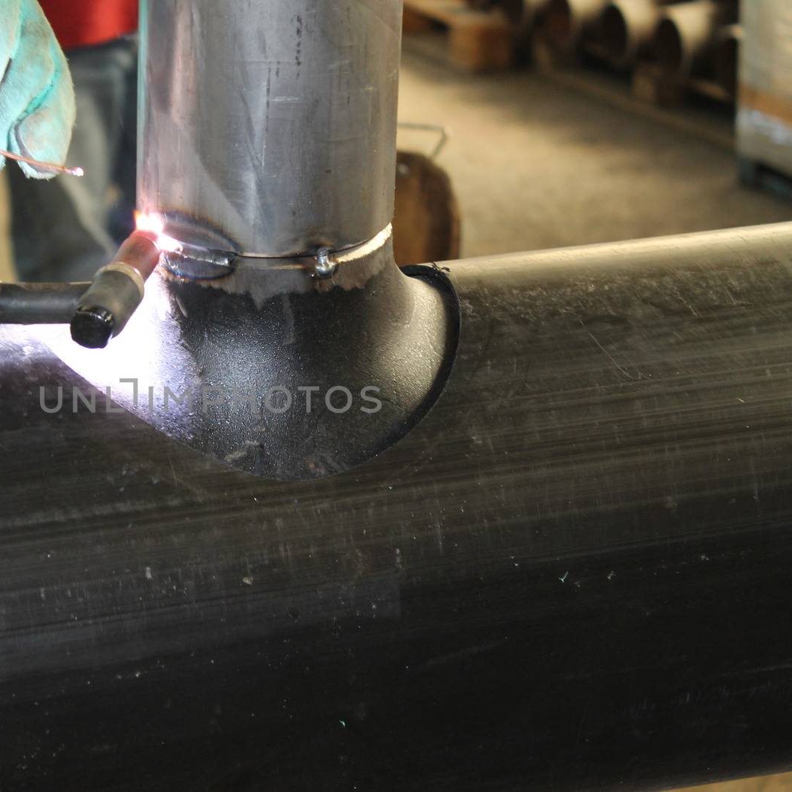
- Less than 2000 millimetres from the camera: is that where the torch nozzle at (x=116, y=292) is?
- yes
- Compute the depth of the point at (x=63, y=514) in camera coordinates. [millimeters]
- 784 millimetres
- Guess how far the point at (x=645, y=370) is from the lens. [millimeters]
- 844 millimetres
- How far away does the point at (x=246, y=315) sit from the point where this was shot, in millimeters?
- 846 millimetres
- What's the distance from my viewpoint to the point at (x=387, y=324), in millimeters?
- 869 millimetres
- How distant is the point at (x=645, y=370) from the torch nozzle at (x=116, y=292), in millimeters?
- 255 millimetres
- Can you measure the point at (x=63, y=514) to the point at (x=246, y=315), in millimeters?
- 136 millimetres
